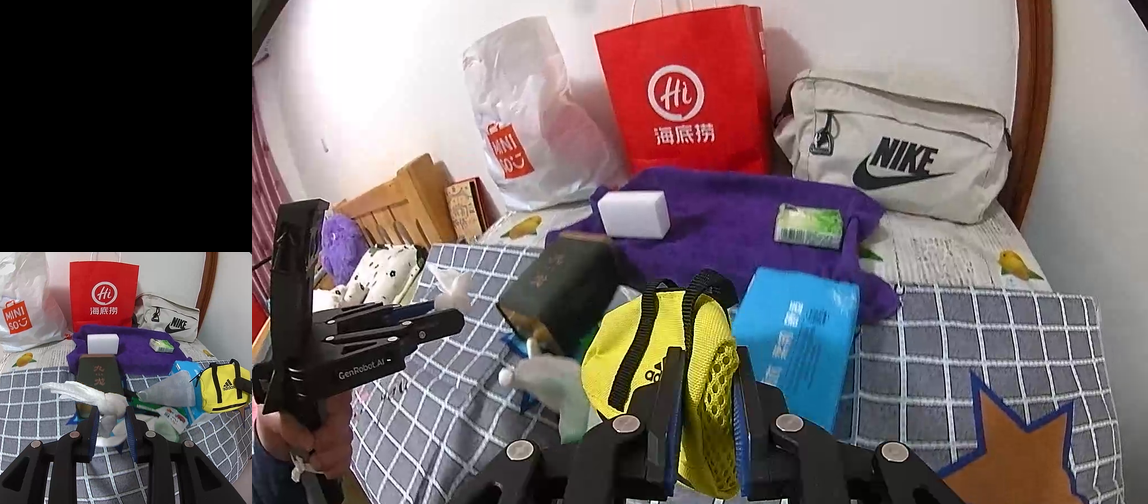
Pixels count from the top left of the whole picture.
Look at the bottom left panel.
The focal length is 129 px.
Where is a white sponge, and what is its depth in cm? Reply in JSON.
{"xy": [102, 344], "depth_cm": 32.5}
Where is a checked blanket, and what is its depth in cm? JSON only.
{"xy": [15, 399], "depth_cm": 23.2}
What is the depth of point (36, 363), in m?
0.325
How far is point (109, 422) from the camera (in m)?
0.114
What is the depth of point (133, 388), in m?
0.293
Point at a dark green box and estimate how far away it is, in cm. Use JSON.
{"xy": [100, 376], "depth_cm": 22.9}
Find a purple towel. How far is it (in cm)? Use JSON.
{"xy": [135, 348], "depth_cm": 40.4}
